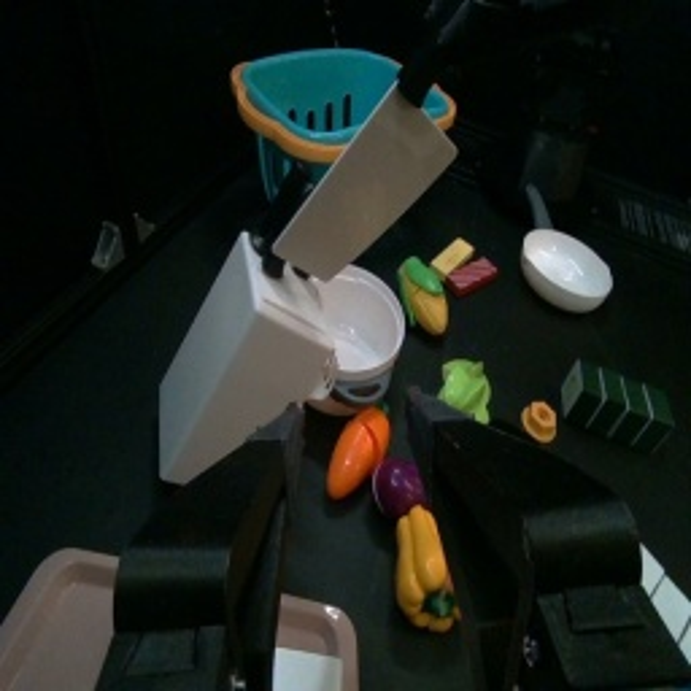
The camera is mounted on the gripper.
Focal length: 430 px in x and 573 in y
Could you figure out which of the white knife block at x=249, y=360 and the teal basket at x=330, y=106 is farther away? The teal basket is more distant.
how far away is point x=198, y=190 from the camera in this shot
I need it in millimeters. 580 millimeters from the camera.
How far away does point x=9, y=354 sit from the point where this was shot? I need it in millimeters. Depth: 379 millimeters.
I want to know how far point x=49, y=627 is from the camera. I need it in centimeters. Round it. 27 centimeters.
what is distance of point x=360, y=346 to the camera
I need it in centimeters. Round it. It's 45 centimeters away.
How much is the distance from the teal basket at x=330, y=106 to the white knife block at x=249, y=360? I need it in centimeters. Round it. roughly 45 centimeters
